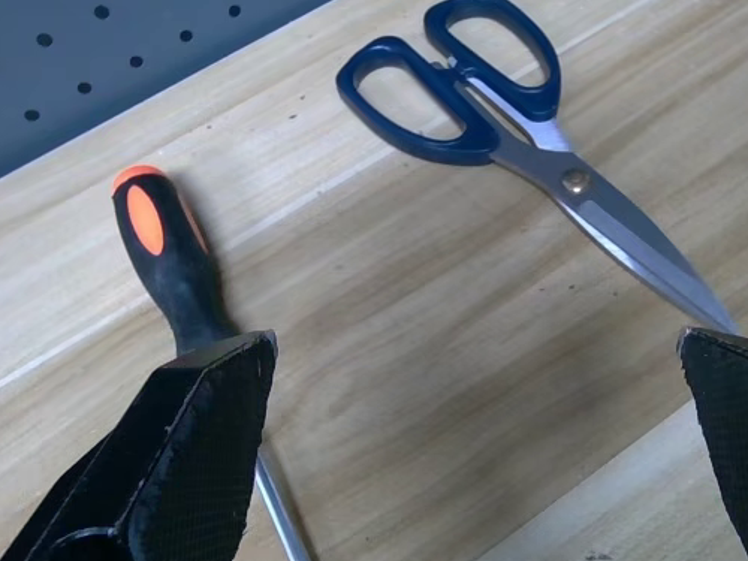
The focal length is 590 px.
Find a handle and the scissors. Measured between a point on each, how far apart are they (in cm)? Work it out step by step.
Handle: pixel (166, 250), depth ≈ 19.3 cm
Scissors: pixel (602, 213), depth ≈ 19.6 cm
Offset across the image ≈ 14.4 cm
Depth offset = 19.6 − 19.3 = 0.3 cm
Straight-line distance = √(offset across the image² + depth offset²) = √(14.4² + 0.3²) = 14.4 cm
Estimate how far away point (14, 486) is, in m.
0.188
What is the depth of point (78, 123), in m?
0.271
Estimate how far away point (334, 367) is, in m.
0.191
